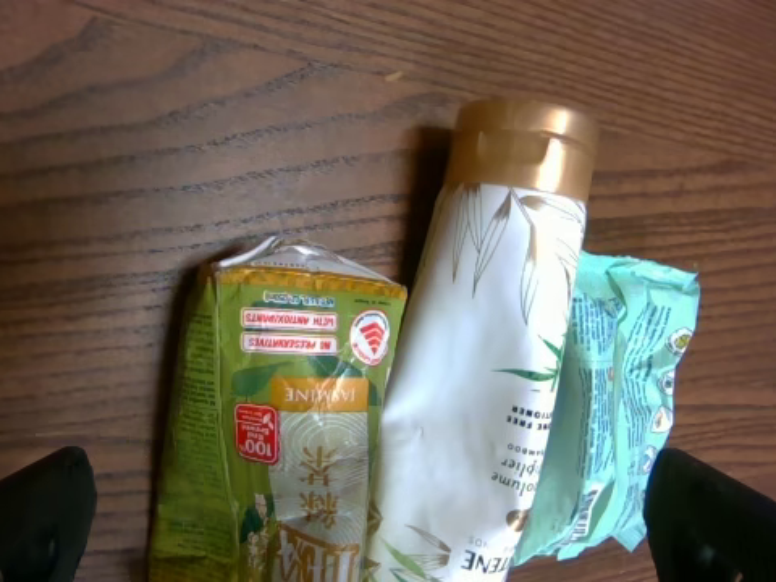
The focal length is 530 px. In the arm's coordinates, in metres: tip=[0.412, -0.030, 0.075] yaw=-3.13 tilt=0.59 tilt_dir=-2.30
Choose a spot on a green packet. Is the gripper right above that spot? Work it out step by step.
Green packet: pixel (296, 314)
Going straight down, the gripper lands at: (292, 422)
Offset right in the picture ≈ 0.001 m
Offset up in the picture ≈ 0.027 m
Picture right, in the arm's axes = (cos(yaw), sin(yaw)) = (cos(-3.13), sin(-3.13)) = (-1.000, -0.012)
Picture up, in the arm's axes = (-sin(yaw), cos(yaw)) = (0.012, -1.000)
Move = offset right · picture right + offset up · picture up = 0.001 · (-1.000, -0.012) + 0.027 · (0.012, -1.000) = (-0.001, -0.027) m
New position = tip + move = (0.412, -0.030) + (-0.001, -0.027) = (0.411, -0.057) m
Length of the move = √((-0.001)² + (-0.027)²) = 0.027 m
Lined up (within 0.02 m)? 0.027 ≥ 0.02, so no
